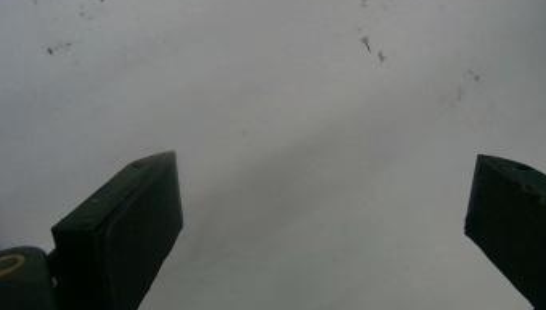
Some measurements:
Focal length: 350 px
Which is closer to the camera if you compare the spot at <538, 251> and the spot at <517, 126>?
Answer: the spot at <538, 251>
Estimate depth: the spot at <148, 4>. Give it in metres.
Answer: roughly 0.157 metres
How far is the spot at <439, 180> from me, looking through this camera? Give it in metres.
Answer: roughly 0.171 metres
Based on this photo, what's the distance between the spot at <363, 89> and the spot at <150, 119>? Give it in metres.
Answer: roughly 0.101 metres
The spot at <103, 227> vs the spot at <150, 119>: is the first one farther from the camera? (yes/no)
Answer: no
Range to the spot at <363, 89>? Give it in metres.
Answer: roughly 0.168 metres
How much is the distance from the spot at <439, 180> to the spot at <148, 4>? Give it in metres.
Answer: roughly 0.162 metres
